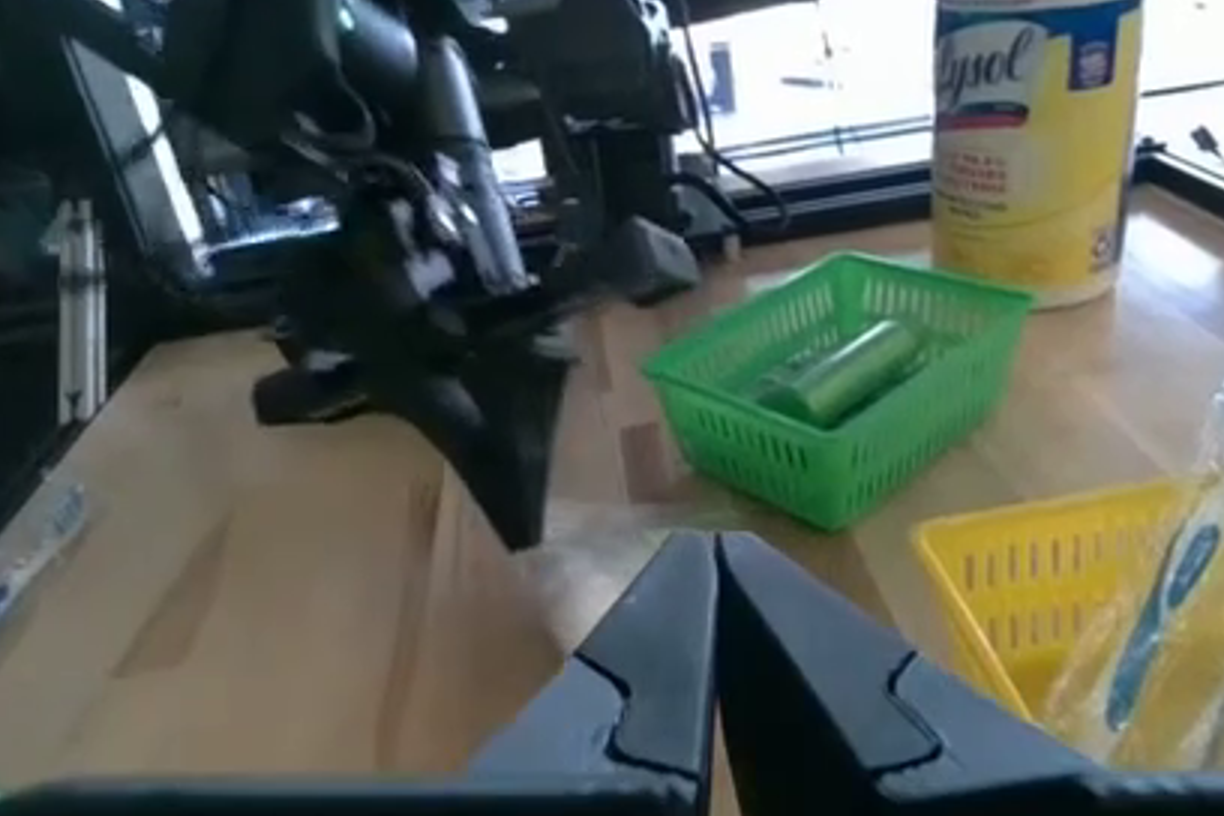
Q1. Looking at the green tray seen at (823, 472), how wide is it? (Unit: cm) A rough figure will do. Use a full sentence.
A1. The estimated width of the green tray seen at (823, 472) is 16 centimetres.

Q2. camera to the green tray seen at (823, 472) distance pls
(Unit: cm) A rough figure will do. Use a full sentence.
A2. Seen from the camera, the green tray seen at (823, 472) lies at a depth of 38 centimetres.

